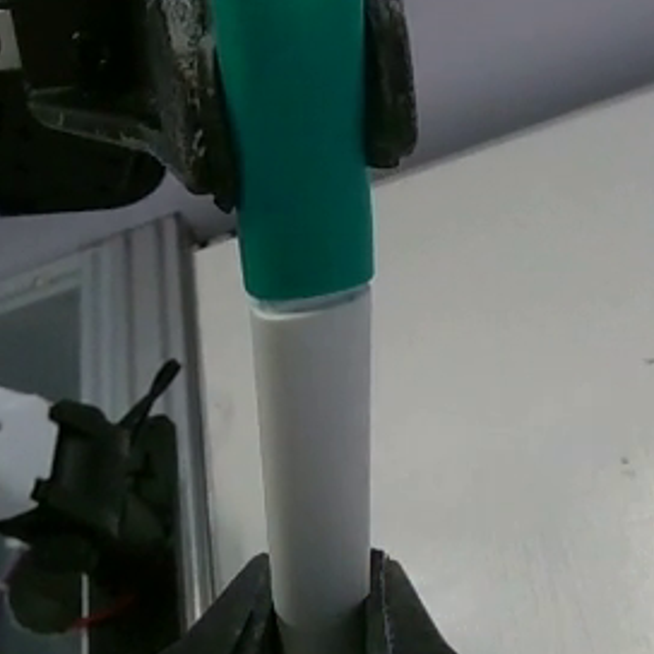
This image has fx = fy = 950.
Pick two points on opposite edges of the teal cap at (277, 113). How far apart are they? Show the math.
Real size ≈ 1.2 cm
Edges: (230, 115), (362, 110)
Apparent size = √((362 - 230)² + (115 - 110)²) = 132 px
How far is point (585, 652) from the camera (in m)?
0.54
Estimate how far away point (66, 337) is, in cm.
77.7
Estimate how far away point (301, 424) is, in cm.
10.6
